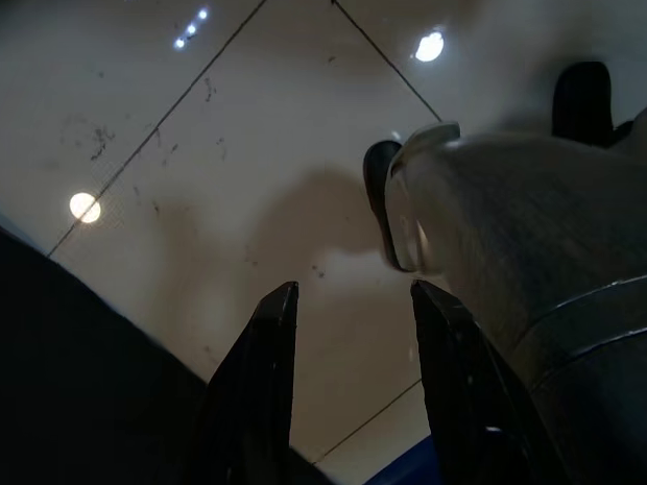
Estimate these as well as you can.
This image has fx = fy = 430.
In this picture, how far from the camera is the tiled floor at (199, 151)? 0.587 metres
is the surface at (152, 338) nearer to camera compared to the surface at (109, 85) no
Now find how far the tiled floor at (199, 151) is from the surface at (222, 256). 0.150 metres
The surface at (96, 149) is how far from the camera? 0.583 metres
